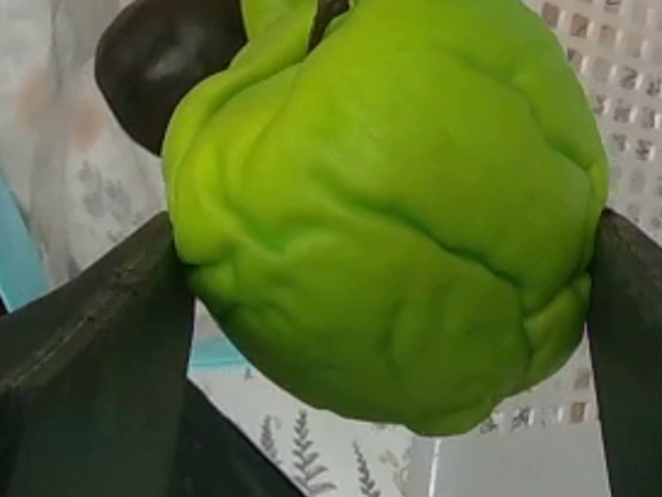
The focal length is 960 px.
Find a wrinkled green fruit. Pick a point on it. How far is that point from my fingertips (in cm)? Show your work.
Where the fingertips would meet: at (394, 237), depth ≈ 14.9 cm
Wrinkled green fruit: at (391, 190), depth ≈ 11.5 cm
Ahead = object depth - fingertip depth = 11.5 - 14.9 = -3.4 cm
Right of the fingertips ≈ 0.0 cm
Down from the fingertips ≈ -1.0 cm
Distance = √(ahead² + right² + down²) = √((-3.4)² + 0.0² + (-1.0)²) = 3.5 cm
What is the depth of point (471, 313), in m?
0.12
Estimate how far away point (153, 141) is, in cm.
31.6
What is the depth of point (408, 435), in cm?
37.6
